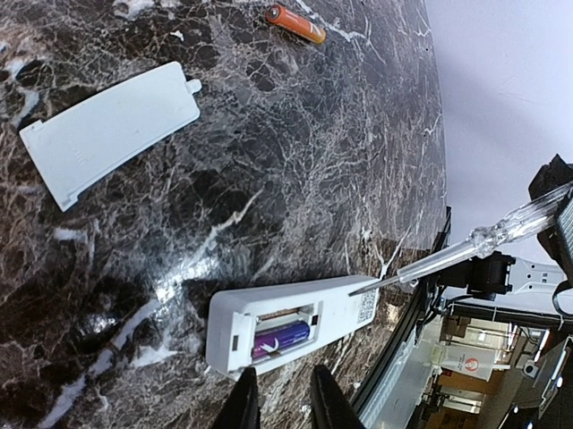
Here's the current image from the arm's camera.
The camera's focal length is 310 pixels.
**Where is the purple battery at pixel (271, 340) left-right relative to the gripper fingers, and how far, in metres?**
0.006 metres left

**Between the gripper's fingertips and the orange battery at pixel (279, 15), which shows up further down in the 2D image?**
The gripper's fingertips

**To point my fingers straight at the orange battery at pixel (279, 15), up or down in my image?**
Up

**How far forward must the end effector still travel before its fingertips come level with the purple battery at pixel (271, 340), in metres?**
0.032 metres

